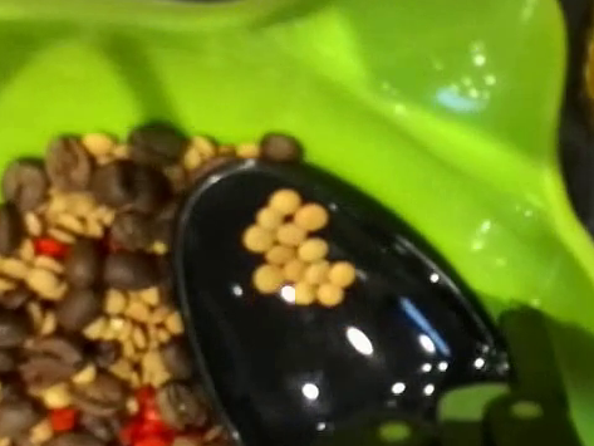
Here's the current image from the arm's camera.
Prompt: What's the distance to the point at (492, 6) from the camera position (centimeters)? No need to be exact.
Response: 14 cm

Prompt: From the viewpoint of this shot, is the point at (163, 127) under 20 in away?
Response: yes

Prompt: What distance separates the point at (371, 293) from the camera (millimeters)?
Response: 177 mm

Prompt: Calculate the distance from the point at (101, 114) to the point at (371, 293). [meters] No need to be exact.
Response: 0.06 m

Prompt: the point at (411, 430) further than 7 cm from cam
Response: yes

